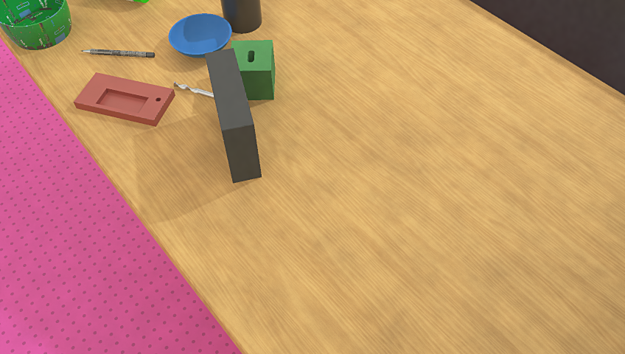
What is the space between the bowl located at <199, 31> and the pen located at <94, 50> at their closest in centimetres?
3.3
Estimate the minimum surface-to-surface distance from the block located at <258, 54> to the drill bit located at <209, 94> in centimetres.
1.9
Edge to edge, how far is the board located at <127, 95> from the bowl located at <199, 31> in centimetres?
6.4
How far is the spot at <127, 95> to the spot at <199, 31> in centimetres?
16.9
